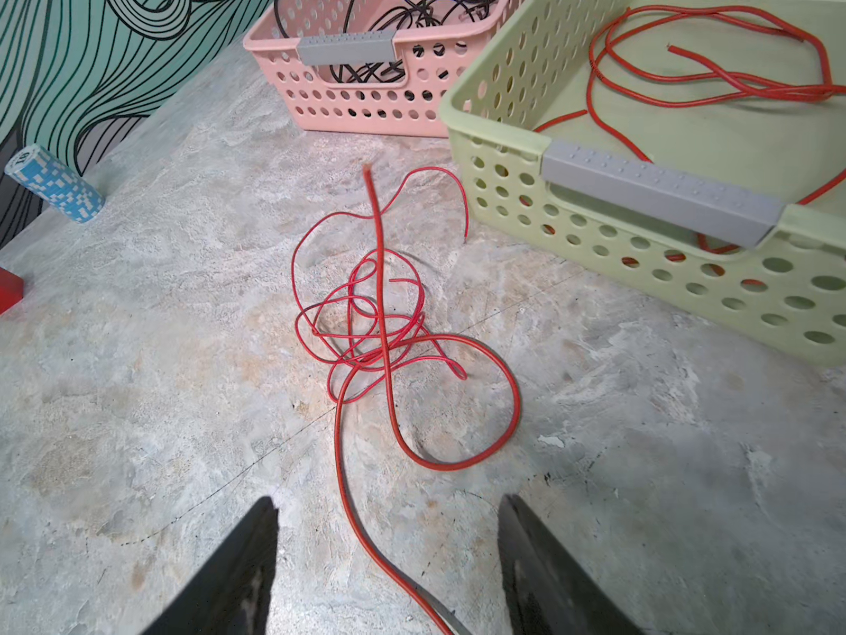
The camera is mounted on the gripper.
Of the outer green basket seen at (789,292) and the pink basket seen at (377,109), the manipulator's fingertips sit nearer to the outer green basket.
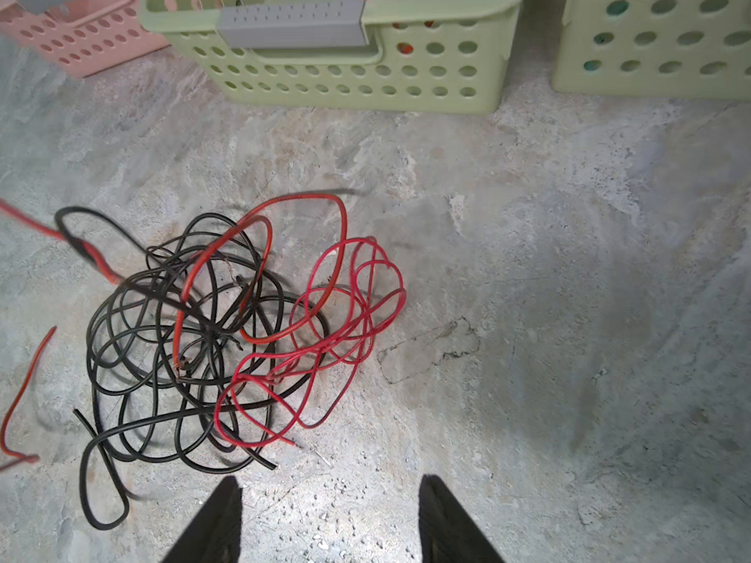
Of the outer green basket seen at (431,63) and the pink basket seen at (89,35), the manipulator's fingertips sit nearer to the outer green basket.
